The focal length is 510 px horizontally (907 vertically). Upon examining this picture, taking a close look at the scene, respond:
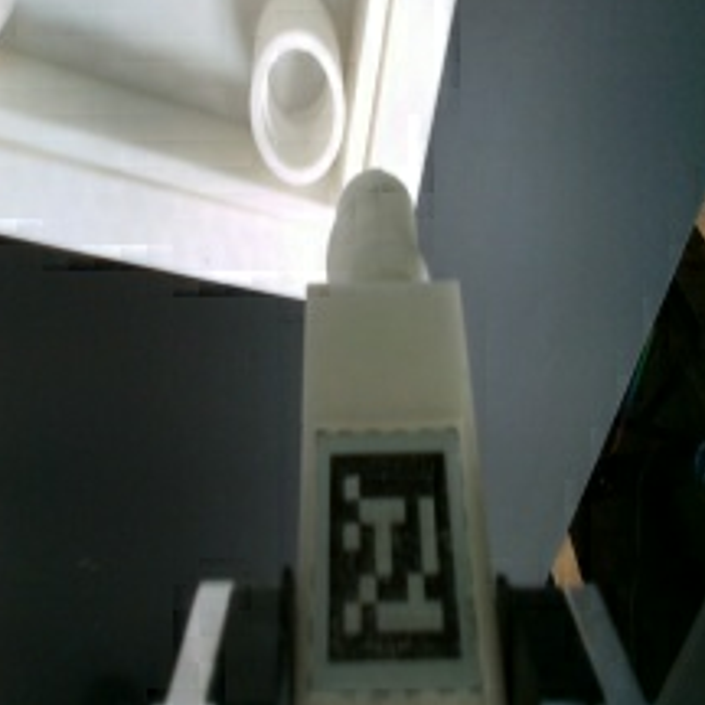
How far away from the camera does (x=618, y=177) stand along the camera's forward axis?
0.23 meters

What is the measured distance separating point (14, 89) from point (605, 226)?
24.5 centimetres

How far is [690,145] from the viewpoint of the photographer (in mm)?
229

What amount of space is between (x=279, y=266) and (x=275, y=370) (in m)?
0.06

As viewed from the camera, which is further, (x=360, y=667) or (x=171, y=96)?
(x=171, y=96)

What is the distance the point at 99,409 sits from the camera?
0.26 metres

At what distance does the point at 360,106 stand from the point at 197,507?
0.565ft

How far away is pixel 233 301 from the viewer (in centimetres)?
24.2

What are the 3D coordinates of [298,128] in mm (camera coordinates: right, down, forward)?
(-21, -48, 197)

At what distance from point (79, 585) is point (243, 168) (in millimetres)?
205

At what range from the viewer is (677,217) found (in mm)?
242

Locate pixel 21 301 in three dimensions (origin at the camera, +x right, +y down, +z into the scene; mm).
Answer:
(-148, -13, 233)

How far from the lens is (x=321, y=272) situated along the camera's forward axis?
204 mm

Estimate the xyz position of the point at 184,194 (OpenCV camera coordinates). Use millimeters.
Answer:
(-61, -32, 188)

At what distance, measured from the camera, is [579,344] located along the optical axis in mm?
267

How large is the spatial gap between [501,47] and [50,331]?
0.691ft

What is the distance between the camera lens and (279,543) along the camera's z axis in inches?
12.12

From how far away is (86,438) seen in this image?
0.27 m

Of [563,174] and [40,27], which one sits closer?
[40,27]

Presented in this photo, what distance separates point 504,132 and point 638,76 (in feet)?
0.18

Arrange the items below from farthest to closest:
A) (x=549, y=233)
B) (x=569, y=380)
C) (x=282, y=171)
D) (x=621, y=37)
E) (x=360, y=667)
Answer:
(x=569, y=380)
(x=549, y=233)
(x=621, y=37)
(x=282, y=171)
(x=360, y=667)

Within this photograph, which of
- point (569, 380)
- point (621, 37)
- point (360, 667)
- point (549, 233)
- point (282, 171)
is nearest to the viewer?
point (360, 667)
